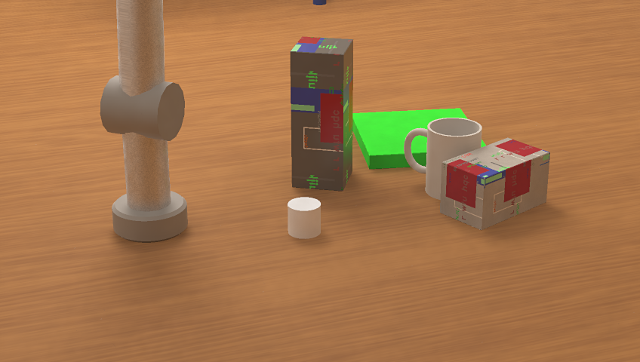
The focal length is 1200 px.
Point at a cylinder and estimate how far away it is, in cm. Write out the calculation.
Pixel: (304, 218)
Endpoints: (304, 197), (304, 238)
Size in pixels = 238 - 197 = 41 px
Real size ≈ 5.3 cm
Depth = focal length × real size / size in pixels = 1200 × 5.3 / 41 = 155.1 cm
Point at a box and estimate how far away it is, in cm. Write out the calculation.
Pixel: (493, 182)
Endpoints: (440, 203), (548, 163)
Size in pixels = √((548 - 440)² + (203 - 163)²) = 115 px
Real size ≈ 15.0 cm
Depth = focal length × real size / size in pixels = 1200 × 15.0 / 115 = 156.5 cm
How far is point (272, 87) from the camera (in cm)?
200.8
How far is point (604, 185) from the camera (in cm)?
162.5
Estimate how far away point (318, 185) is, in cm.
161.3
